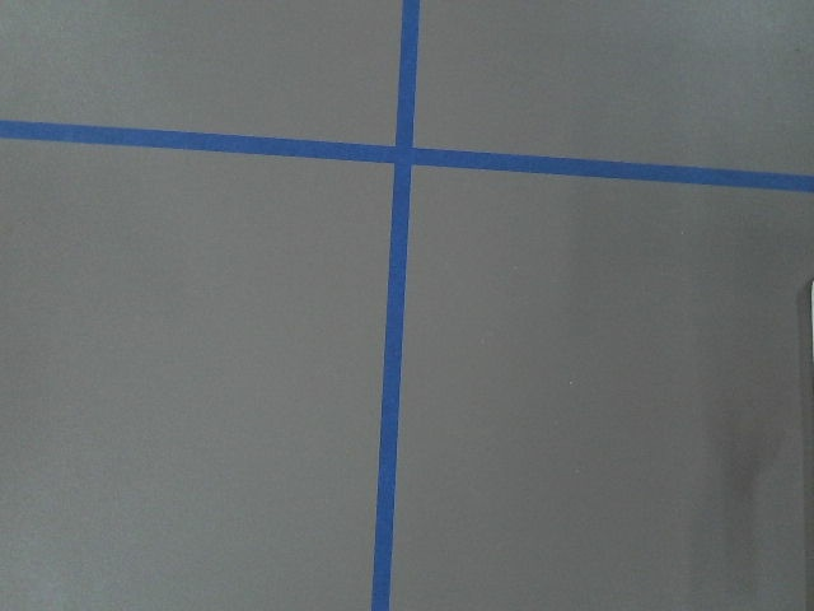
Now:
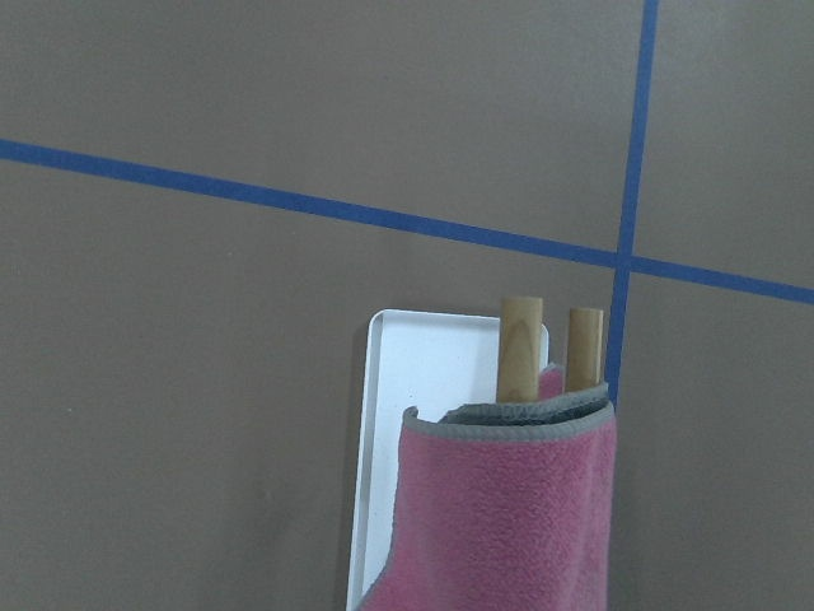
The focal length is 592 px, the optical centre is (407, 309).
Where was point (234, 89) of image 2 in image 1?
[668, 81]
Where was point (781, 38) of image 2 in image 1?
out of view
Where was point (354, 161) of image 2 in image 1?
[779, 133]
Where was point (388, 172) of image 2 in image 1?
[811, 140]
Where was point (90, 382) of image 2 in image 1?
[581, 358]
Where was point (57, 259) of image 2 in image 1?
[542, 253]
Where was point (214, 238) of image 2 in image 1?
[667, 220]
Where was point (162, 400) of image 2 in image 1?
[640, 369]
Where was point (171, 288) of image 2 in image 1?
[636, 269]
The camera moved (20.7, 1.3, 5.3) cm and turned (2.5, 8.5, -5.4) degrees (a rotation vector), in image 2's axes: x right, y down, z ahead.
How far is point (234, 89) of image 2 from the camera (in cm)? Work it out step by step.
Same point in image 1: (668, 81)
Lens distortion: small
Without the rotation = (668, 81) rotated by (-2.5, -8.5, 5.4) degrees = (583, 141)
Shift in x = 583 − 234 = 349 px
Pixels from centre = 583 − 407 = 176 px
Depth = (focal length × move right − pixels from centre × move ahead) ÷ shift = (592 × 20.7 − 176 × 5.3) ÷ 349 = (12254.4 − 932.8) ÷ 349 = 11321.6 ÷ 349 = 32.4 cm
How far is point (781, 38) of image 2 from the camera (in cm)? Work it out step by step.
Same point in image 1: out of view, so can't triangulate
Depth by eye ≈ 40.2 cm
